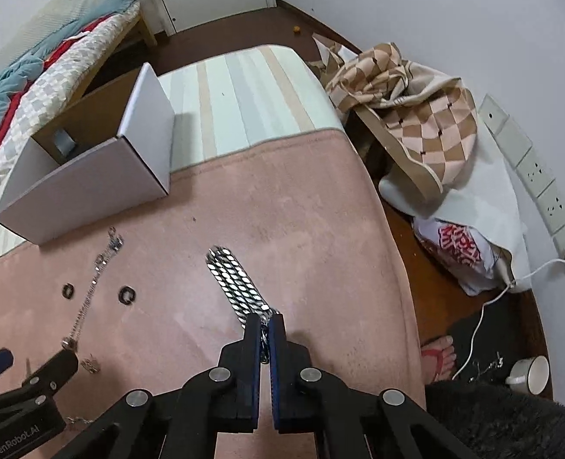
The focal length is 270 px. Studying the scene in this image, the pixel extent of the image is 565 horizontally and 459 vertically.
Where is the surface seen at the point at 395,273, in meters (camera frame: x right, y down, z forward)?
(0.072, 0.026, 0.156)

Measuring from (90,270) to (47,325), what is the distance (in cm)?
7.3

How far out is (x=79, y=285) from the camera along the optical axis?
6.64 inches

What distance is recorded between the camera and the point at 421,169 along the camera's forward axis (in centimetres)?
46.4

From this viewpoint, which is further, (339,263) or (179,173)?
(179,173)

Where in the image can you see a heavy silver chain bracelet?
(238, 286)

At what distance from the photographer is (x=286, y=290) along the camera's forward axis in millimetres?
152

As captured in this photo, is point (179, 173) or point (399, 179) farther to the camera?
point (399, 179)

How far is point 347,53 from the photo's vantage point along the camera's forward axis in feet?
2.224

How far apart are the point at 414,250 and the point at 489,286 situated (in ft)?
0.704

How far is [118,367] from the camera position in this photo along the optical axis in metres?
0.136

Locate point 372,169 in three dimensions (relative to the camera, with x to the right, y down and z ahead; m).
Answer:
(0.237, -0.161, 0.663)

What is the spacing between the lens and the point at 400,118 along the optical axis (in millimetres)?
577

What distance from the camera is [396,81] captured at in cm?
51.1

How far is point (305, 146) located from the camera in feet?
0.667

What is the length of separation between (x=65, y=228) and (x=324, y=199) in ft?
0.753

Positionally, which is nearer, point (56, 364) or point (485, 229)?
point (56, 364)

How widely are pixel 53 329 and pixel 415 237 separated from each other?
0.704 m
